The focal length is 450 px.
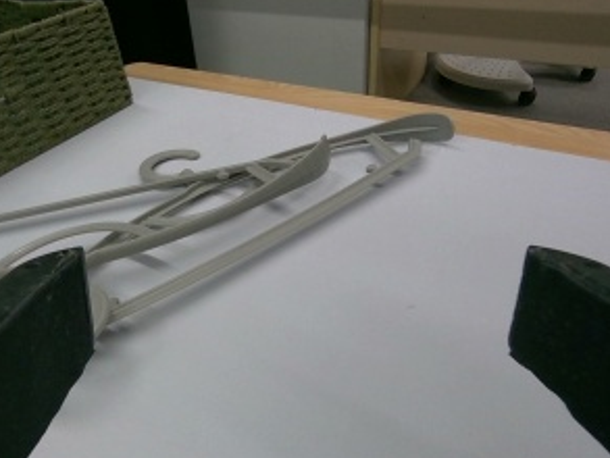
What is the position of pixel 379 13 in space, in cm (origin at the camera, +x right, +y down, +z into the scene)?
(22.7, -66.5, 143.0)

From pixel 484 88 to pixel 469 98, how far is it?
74 mm

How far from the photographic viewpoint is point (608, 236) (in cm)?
32.1

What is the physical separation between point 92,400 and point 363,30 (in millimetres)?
1466

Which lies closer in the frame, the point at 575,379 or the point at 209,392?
the point at 575,379

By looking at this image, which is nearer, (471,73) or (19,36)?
(19,36)

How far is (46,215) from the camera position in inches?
14.61

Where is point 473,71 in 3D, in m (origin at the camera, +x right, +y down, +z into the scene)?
(0.640, -0.603, 1.809)

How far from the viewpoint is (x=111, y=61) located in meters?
0.51

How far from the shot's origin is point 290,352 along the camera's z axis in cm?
25.6

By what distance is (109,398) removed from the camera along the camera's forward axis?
23.4 centimetres

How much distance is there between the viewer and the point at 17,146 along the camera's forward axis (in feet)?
1.42

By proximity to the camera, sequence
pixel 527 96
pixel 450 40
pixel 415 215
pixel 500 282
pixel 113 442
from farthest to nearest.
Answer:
pixel 527 96 > pixel 450 40 > pixel 415 215 > pixel 500 282 > pixel 113 442

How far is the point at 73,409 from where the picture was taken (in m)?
0.23

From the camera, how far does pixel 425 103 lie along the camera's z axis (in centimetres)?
186.3

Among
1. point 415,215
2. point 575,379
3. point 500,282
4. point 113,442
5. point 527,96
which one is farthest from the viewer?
point 527,96

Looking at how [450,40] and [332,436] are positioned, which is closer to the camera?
[332,436]

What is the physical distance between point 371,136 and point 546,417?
266 mm

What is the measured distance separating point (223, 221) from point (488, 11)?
1247 mm

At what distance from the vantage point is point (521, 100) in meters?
1.80

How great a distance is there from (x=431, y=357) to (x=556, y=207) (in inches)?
6.77

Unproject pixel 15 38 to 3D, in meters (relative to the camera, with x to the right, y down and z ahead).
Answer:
(-0.277, -0.183, 0.408)

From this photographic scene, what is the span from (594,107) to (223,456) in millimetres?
1950
